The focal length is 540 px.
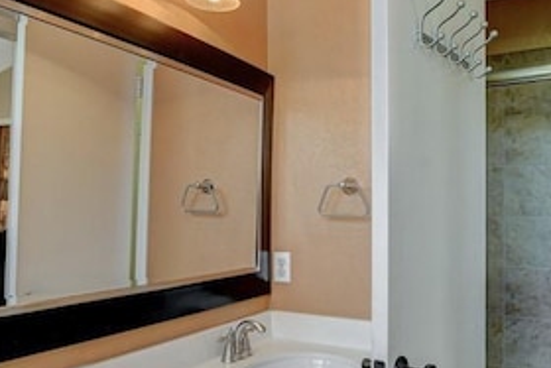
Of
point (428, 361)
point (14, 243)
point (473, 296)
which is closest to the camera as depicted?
point (14, 243)

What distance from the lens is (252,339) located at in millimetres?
1969

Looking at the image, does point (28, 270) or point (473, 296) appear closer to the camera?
point (28, 270)

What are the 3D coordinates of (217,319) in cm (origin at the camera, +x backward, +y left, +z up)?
(-180, 21, -46)

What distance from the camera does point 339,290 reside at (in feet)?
6.62

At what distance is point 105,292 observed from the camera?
1364 mm

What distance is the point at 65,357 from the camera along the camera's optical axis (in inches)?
47.9

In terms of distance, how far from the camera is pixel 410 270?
4.16 feet

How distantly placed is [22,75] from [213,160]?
2.58 feet

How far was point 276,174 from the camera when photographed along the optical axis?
216 cm

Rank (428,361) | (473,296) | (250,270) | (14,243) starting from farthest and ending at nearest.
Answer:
1. (250,270)
2. (473,296)
3. (428,361)
4. (14,243)

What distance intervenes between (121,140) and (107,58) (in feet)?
0.73

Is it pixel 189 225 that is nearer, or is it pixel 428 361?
pixel 428 361

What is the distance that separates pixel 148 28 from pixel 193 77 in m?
0.25

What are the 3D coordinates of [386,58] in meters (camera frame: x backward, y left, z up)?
(-1.19, -0.22, 0.26)

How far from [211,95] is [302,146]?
1.47 feet

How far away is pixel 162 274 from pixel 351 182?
788mm

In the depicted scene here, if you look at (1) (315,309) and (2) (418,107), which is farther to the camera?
(1) (315,309)

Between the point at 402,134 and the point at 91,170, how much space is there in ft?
2.54

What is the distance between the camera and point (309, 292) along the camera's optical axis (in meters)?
2.08

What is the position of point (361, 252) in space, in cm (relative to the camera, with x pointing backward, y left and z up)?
(-199, -29, -25)

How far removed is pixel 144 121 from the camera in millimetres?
1556

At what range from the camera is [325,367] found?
185cm
